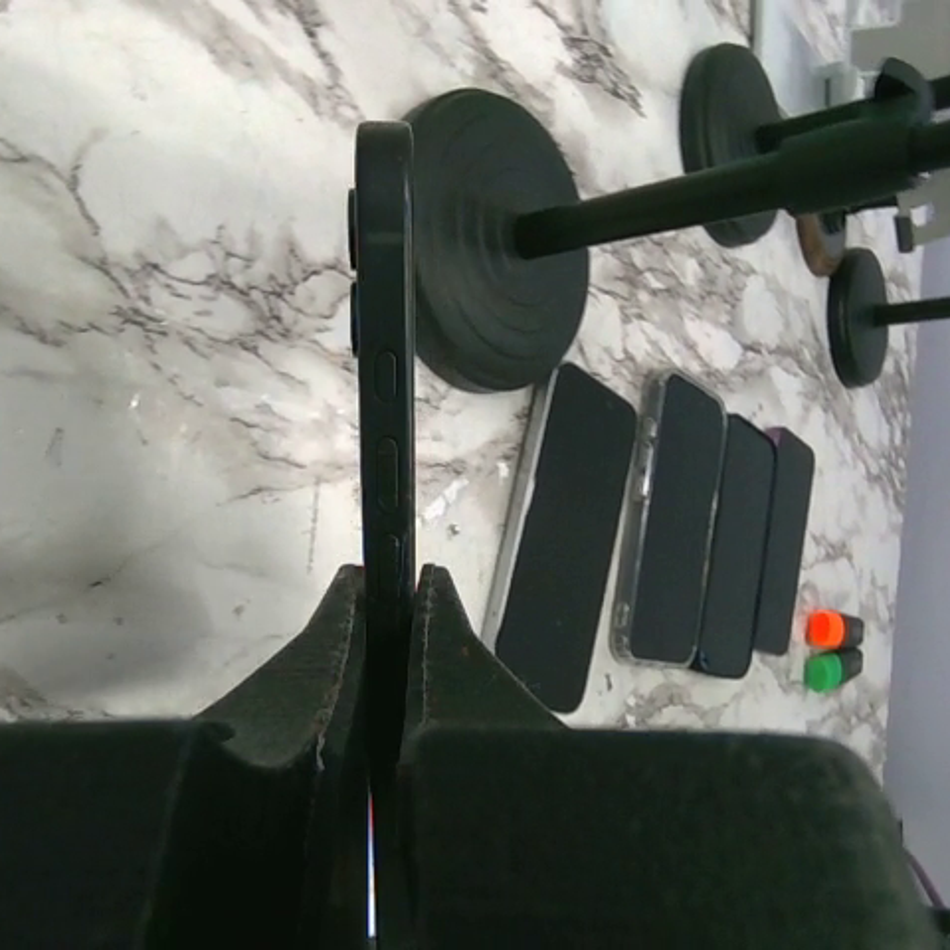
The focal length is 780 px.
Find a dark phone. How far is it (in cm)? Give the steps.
Location: (735, 565)
Edges: (720, 675), (754, 428)
Apparent size = √((754 − 720)² + (675 − 428)²) = 249 px
Real size ≈ 14.8 cm
Depth = focal length × real size / apparent size = 780 × 14.8 / 249 = 46.4 cm
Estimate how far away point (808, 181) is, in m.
0.208
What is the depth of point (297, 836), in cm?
5.2
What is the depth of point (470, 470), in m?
0.303
